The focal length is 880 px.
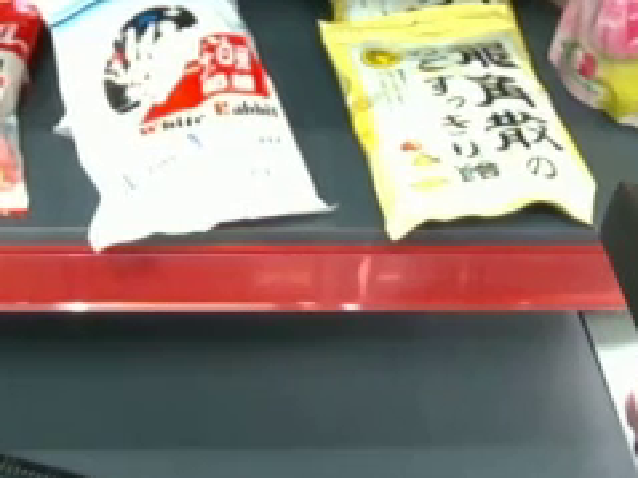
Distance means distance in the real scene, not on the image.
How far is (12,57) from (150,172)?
13.8cm

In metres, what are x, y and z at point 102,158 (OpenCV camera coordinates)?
(-0.119, -0.043, 0.475)

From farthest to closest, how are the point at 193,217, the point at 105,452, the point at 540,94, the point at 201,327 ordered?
the point at 201,327
the point at 105,452
the point at 540,94
the point at 193,217

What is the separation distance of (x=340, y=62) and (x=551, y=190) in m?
0.153

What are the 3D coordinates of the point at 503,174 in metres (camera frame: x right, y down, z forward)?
(0.099, -0.034, 0.495)

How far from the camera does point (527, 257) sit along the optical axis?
49.8 centimetres

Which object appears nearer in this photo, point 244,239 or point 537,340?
point 244,239

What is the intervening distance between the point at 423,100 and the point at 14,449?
19.49 inches

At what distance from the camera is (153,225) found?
17.40 inches

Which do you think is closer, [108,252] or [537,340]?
[108,252]

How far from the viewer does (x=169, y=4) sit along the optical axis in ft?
1.637

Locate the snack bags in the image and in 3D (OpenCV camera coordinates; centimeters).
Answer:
(166, 97), at (-8.5, -7.8, 48.7)

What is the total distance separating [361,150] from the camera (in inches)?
20.68

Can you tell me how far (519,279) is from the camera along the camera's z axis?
50.3cm

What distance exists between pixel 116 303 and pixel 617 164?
1.007 feet

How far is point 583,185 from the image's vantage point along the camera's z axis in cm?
51.1

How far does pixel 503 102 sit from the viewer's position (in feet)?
1.748

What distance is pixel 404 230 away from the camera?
0.473 meters
